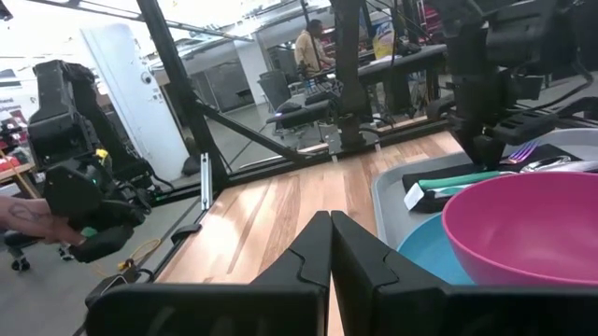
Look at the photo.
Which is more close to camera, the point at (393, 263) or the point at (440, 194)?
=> The point at (393, 263) is in front.
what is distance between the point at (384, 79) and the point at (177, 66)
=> It comes to 83.4 centimeters.
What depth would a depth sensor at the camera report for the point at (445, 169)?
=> 51.6 centimeters or so.
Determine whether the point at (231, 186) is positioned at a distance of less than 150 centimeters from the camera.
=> Yes.
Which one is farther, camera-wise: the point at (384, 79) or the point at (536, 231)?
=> The point at (384, 79) is deeper.
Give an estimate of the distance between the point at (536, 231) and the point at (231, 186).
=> 68.8 centimeters
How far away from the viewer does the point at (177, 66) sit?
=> Roughly 73.6 centimeters from the viewpoint.
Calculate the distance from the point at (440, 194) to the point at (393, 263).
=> It comes to 40.9 centimeters.
